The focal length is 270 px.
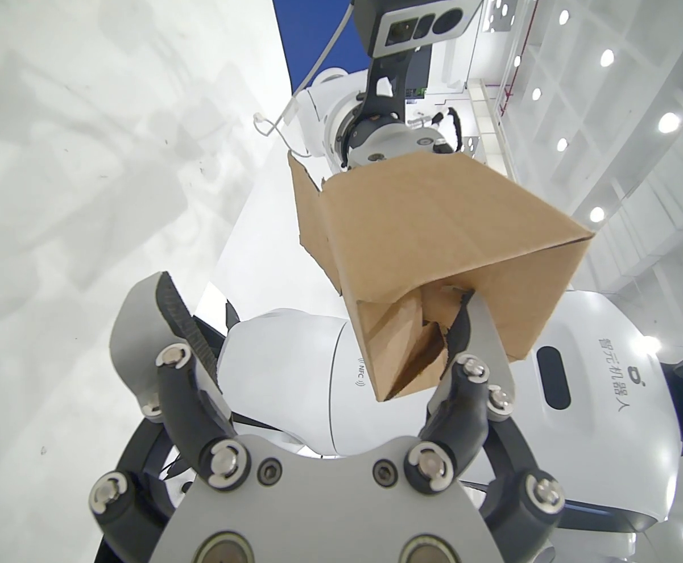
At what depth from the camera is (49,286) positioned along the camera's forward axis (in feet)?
0.53

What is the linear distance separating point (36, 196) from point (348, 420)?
375mm

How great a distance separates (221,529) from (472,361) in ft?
0.27

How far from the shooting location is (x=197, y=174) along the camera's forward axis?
300 millimetres

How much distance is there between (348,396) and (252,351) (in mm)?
164

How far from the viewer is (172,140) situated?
261 millimetres

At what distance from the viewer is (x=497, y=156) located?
6.54 metres

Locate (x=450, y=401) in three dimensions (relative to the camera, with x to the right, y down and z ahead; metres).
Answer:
(0.030, 0.033, 0.076)

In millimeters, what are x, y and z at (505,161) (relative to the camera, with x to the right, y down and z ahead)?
(3896, -2859, 6500)

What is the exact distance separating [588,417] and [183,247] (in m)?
0.46

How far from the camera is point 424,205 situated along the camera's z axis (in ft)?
0.36

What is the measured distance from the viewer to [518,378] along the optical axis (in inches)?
12.42

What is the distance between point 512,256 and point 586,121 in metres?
6.58

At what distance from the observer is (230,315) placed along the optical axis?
97.6cm

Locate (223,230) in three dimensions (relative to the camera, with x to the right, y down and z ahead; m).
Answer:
(-0.159, -0.068, 0.356)

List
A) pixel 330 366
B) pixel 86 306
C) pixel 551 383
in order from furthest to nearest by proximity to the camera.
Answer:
pixel 330 366, pixel 551 383, pixel 86 306

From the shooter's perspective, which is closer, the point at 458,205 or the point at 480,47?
the point at 458,205

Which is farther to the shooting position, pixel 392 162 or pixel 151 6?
pixel 151 6

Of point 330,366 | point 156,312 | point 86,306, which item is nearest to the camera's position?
point 156,312

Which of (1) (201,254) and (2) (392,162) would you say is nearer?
(2) (392,162)

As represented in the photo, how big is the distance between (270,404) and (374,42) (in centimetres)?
40.1

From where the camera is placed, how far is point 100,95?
185mm

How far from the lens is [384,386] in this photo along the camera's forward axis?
0.13 meters
